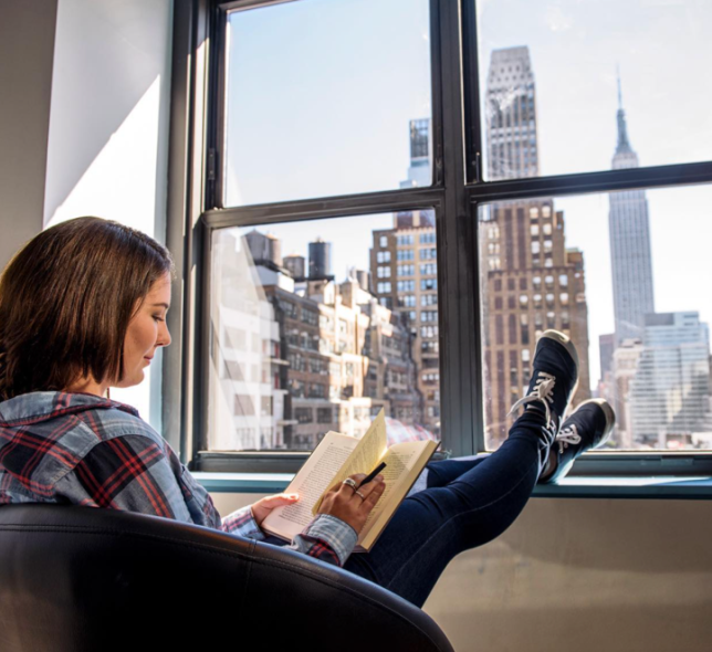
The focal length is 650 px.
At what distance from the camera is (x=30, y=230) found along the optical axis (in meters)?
1.68

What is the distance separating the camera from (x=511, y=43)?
1.93 meters

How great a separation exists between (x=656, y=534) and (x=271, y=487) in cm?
97

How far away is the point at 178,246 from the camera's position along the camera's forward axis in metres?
2.08

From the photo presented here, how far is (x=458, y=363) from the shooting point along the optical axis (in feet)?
5.98

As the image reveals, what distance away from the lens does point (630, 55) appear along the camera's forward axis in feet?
5.98

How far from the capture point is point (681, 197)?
5.70ft

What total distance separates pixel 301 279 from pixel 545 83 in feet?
3.06

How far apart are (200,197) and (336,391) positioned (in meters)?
0.80

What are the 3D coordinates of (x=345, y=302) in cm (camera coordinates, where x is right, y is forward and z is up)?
(-3, 201, 7)

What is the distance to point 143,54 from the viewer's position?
202 centimetres

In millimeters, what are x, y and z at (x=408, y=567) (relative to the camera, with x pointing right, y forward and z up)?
(83, 1021, -380)

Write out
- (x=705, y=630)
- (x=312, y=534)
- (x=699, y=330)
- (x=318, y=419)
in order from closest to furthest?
(x=312, y=534) → (x=705, y=630) → (x=699, y=330) → (x=318, y=419)

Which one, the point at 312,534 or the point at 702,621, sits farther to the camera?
the point at 702,621

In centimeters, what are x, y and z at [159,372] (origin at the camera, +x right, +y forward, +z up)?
(-62, 206, -15)

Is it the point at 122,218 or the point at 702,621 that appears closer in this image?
the point at 702,621

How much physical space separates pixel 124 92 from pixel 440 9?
3.23 feet

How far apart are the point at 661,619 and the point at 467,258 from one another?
101cm

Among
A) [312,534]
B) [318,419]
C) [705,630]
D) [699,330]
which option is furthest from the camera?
[318,419]

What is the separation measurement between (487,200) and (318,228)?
533mm

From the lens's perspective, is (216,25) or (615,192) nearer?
(615,192)

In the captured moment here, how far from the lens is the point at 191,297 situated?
82.4 inches

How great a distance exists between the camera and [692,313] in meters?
1.69
